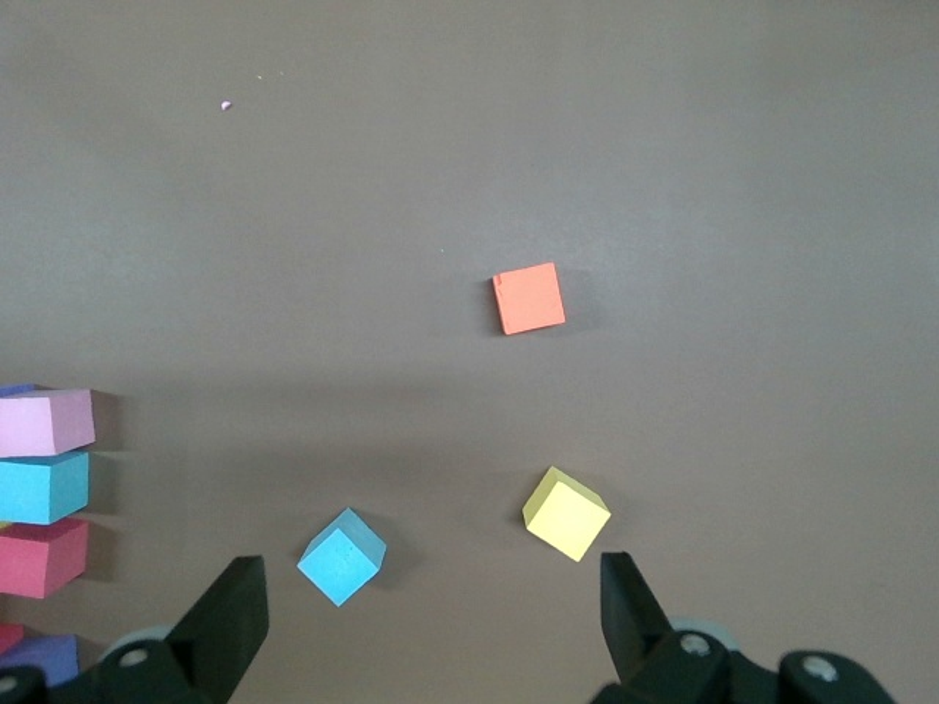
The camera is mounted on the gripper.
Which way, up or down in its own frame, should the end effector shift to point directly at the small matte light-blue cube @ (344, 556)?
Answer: down
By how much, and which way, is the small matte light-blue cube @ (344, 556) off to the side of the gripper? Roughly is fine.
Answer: 12 centimetres to the left
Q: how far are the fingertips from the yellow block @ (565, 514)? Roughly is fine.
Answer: 43 centimetres
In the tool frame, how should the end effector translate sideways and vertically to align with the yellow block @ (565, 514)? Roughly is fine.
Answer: 11 centimetres to the right, then 14 centimetres down
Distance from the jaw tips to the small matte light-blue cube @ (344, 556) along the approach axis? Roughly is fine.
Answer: 39 centimetres
